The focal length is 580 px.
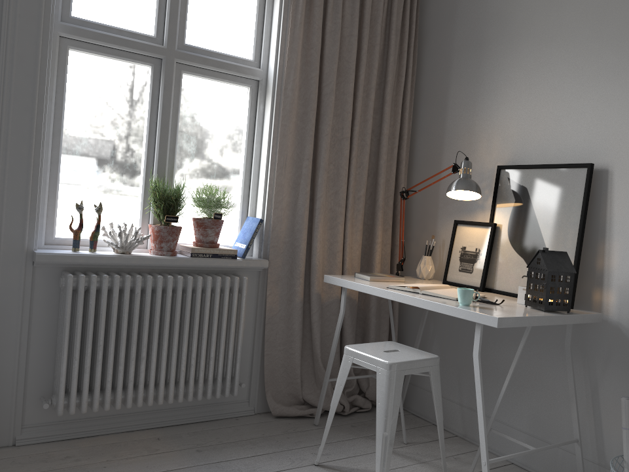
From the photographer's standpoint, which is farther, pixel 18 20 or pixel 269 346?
pixel 269 346

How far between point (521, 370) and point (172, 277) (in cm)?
167

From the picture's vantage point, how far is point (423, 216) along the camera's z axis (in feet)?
10.9

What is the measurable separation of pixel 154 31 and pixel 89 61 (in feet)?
1.13

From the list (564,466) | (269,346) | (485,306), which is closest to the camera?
(485,306)

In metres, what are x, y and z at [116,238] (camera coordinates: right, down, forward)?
(-0.90, 0.01, 2.65)

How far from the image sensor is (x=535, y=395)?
2639 millimetres

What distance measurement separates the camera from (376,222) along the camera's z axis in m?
3.21

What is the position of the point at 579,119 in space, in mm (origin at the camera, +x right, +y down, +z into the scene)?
(1159, -509, 2522)

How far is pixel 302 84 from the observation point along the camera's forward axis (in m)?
2.99

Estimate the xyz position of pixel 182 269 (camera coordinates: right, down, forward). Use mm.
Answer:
(-639, 161, 2817)

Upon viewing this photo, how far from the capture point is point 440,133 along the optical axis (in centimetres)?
323

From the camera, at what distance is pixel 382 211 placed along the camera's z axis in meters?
3.21

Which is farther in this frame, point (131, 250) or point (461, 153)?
point (461, 153)

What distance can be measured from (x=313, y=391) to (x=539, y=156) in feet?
5.40

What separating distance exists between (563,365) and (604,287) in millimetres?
397

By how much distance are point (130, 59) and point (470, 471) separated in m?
2.39

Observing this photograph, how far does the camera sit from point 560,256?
230 cm

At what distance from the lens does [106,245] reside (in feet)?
8.89

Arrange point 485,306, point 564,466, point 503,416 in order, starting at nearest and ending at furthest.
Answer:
point 485,306 < point 564,466 < point 503,416

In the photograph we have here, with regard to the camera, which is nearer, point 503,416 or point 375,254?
point 503,416

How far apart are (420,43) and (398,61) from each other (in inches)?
8.3

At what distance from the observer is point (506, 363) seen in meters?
2.78
